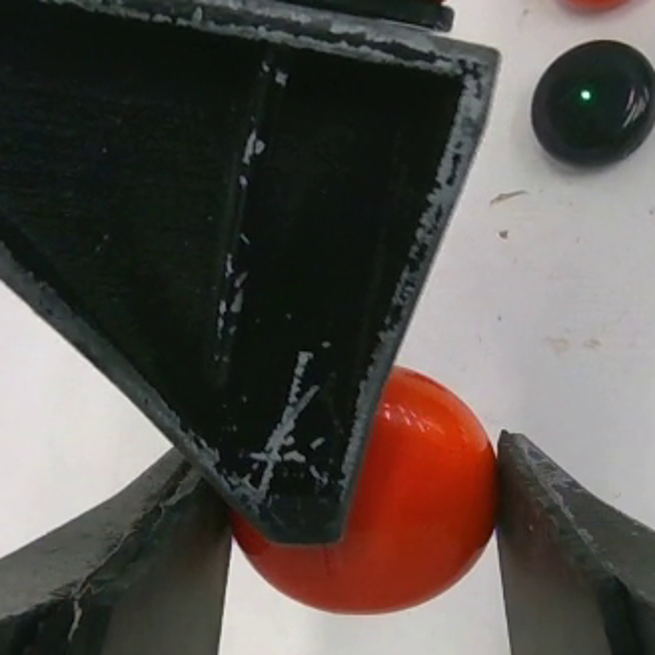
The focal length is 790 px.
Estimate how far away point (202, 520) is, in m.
0.119
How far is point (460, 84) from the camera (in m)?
0.086
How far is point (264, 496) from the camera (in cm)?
11.7
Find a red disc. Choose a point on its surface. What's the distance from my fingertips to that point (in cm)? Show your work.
Where the fingertips would meet: pixel (366, 454), depth ≈ 14.9 cm
Red disc: pixel (420, 516), depth ≈ 13.0 cm
Forward = object depth - fingertip depth = 13.0 - 14.9 = -1.9 cm
Right of the fingertips ≈ 0.9 cm
Down from the fingertips ≈ 0.8 cm
Distance = sqrt(forward^2 + right^2 + down^2) = sqrt((-1.9)^2 + 0.9^2 + 0.8^2) = 2.2 cm
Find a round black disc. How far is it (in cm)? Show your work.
Position in the image: (594, 112)
Opposite edges: (549, 151), (643, 57)
Span in pixels = sqrt((643 - 549)^2 + (151 - 57)^2) = 133 px
True span ≈ 4.7 cm
Depth = focal length * true span / span in pixels = 790 * 4.7 / 133 = 27.9 cm
